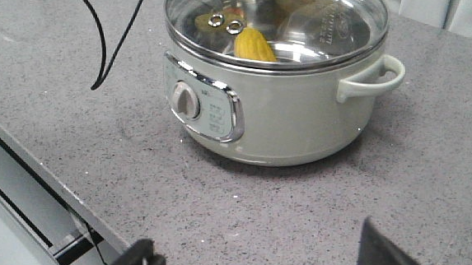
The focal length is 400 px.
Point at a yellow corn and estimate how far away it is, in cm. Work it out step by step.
Location: (254, 45)
Endpoints: (235, 39), (270, 46)
Apparent size = √((270 - 235)² + (46 - 39)²) = 36 px
Physical size ≈ 4.4 cm
Distance = focal length · physical size / apparent size = 400 · 4.4 / 36 = 48.9 cm
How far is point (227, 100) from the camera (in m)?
0.379
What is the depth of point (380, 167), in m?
0.464
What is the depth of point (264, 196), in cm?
43.1
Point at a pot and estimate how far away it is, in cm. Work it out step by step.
Location: (278, 106)
Endpoints: (164, 66), (404, 66)
Apparent size = 404 - 164 = 240 px
Physical size ≈ 24.0 cm
Distance = focal length · physical size / apparent size = 400 · 24.0 / 240 = 40.0 cm
